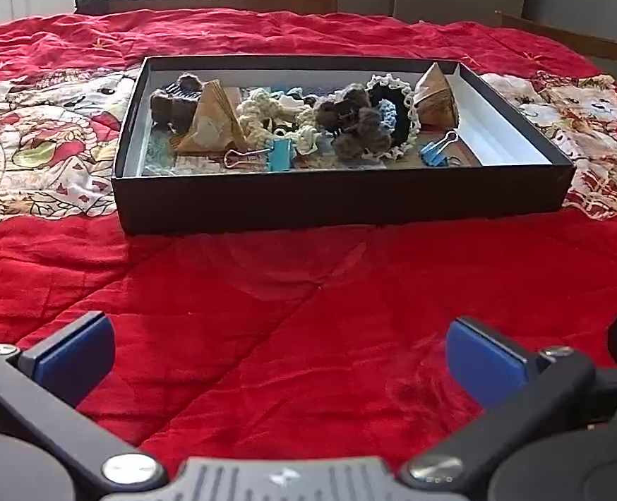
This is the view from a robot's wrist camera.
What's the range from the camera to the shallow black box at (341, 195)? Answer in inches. Around 12.7 inches.
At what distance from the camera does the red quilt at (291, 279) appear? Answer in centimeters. Around 29.7 centimeters.
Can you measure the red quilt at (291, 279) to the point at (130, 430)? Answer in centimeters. Around 12.6 centimeters.
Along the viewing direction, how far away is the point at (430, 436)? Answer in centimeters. Around 21.8 centimeters.
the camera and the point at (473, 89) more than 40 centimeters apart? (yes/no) Yes.
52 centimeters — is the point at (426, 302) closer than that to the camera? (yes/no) Yes.
